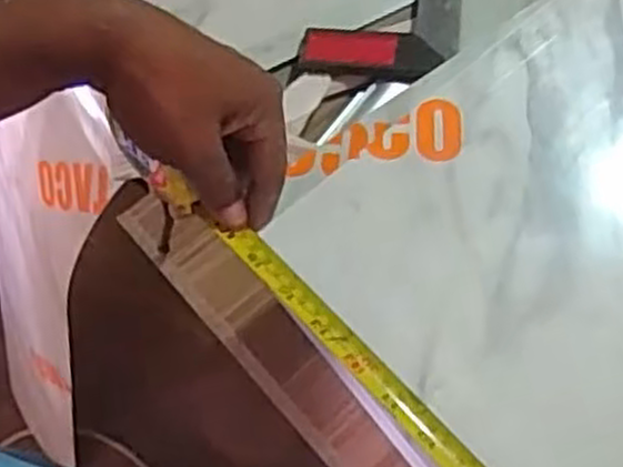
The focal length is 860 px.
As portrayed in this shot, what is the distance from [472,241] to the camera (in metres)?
0.460

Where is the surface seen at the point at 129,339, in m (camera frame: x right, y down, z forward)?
(-0.296, 0.172, 1.445)

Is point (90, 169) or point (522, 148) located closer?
point (522, 148)

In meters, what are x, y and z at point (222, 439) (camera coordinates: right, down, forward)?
(-0.138, 0.323, 1.400)

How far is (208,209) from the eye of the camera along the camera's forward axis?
463 millimetres

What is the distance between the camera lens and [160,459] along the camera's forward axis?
138.9cm

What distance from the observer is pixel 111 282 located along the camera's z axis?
1.452m

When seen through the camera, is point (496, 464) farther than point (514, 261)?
No

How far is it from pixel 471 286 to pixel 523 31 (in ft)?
0.590

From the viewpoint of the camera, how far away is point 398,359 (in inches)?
16.91

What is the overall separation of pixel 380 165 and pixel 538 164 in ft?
0.296

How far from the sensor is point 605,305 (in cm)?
43.8

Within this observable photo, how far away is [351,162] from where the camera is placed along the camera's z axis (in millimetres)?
488

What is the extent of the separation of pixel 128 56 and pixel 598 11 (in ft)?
1.011

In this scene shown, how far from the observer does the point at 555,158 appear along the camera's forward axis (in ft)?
1.596

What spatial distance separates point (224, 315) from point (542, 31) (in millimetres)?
288

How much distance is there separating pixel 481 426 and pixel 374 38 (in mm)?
377

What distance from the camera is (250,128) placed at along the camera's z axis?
43.6 centimetres

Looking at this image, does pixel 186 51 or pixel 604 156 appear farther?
pixel 604 156

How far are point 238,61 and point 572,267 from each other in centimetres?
20.3

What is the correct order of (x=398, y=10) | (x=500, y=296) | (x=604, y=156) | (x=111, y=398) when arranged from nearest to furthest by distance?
(x=500, y=296), (x=604, y=156), (x=398, y=10), (x=111, y=398)

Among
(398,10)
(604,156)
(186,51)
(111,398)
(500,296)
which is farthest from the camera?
(111,398)

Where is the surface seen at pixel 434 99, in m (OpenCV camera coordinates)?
(0.073, -0.080, 0.504)
